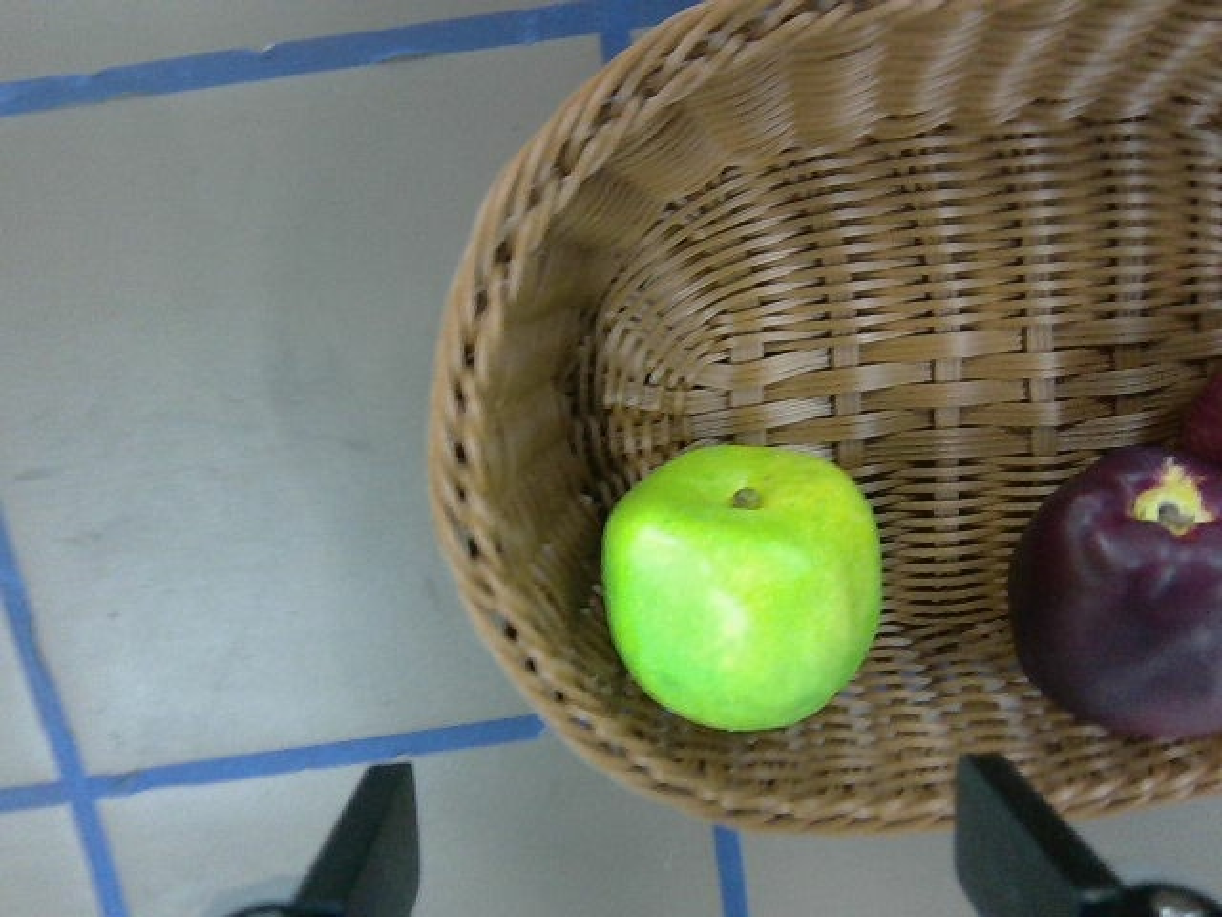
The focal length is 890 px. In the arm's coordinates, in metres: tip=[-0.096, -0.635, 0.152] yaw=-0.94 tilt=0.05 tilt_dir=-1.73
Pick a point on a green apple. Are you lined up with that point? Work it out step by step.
Green apple: at (741, 583)
Going straight down, the gripper lands at: (648, 625)
Gap right in the image ≈ 0.024 m
Gap up in the image ≈ 0.013 m
Image right, in the arm's axes = (cos(yaw), sin(yaw)) = (cos(-0.94), sin(-0.94)) = (0.590, -0.808)
Image up, in the arm's axes = (-sin(yaw), cos(yaw)) = (0.808, 0.590)
Move = gap right × image right + gap up × image up = 0.024 × (0.590, -0.808) + 0.013 × (0.808, 0.590) = (0.025, -0.012) m
Goal = tip + move = (-0.096, -0.635) + (0.025, -0.012) = (-0.071, -0.647) m
Length of the move = √(0.025² + (-0.012)²) = 0.028 m
Lined up (within 0.02 m)? 0.028 ≥ 0.02, so no
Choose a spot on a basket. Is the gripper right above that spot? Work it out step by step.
Basket: at (917, 289)
Going straight down, the gripper lands at: (648, 625)
Gap right in the image ≈ 0.091 m
Gap up in the image ≈ 0.091 m
Image right, in the arm's axes = (cos(yaw), sin(yaw)) = (cos(-0.94), sin(-0.94)) = (0.590, -0.808)
Image up, in the arm's axes = (-sin(yaw), cos(yaw)) = (0.808, 0.590)
Move = gap right × image right + gap up × image up = 0.091 × (0.590, -0.808) + 0.091 × (0.808, 0.590) = (0.127, -0.020) m
Goal = tip + move = (-0.096, -0.635) + (0.127, -0.020) = (0.031, -0.655) m
Length of the move = √(0.127² + (-0.020)²) = 0.129 m
Lined up (within 0.02 m)? 0.129 ≥ 0.02, so no
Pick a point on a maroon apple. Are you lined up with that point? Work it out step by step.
Maroon apple: at (1129, 612)
Going straight down, the gripper lands at: (648, 625)
Gap right in the image ≈ 0.135 m
Gap up in the image ≈ -0.002 m
Image right, in the arm's axes = (cos(yaw), sin(yaw)) = (cos(-0.94), sin(-0.94)) = (0.590, -0.808)
Image up, in the arm's axes = (-sin(yaw), cos(yaw)) = (0.808, 0.590)
Move = gap right × image right + gap up × image up = 0.135 × (0.590, -0.808) + (-0.002) × (0.808, 0.590) = (0.078, -0.110) m
Goal = tip + move = (-0.096, -0.635) + (0.078, -0.110) = (-0.018, -0.745) m
Length of the move = √(0.078² + (-0.110)²) = 0.135 m
Lined up (within 0.02 m)? 0.135 ≥ 0.02, so no
